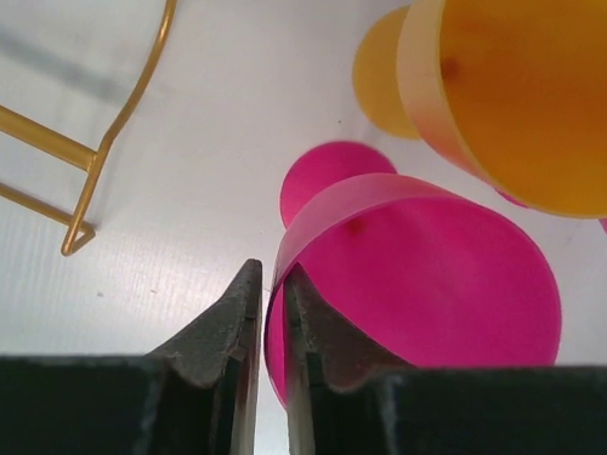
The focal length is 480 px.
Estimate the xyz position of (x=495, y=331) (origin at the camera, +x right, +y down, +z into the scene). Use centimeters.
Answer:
(6.2, 3.4, 15.8)

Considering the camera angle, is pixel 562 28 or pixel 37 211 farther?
pixel 37 211

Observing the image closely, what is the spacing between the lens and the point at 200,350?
0.08 metres

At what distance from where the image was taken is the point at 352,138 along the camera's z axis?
0.28 meters

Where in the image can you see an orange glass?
[528,58]

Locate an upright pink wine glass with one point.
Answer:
(431,276)

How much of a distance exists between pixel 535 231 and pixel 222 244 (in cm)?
19.6

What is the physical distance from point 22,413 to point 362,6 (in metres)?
0.27

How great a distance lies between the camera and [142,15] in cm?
25.8

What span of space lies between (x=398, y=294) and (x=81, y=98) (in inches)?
8.29

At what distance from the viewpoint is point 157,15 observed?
258 millimetres

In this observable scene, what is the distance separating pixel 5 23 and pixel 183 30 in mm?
102

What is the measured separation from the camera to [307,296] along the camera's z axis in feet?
0.36

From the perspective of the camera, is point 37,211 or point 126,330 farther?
point 126,330

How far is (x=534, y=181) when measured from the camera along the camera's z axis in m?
0.15

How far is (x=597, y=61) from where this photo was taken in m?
0.16

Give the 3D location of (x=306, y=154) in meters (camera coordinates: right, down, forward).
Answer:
(0.002, -0.044, 0.284)

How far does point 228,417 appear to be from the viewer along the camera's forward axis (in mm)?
61

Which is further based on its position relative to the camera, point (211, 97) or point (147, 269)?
point (147, 269)
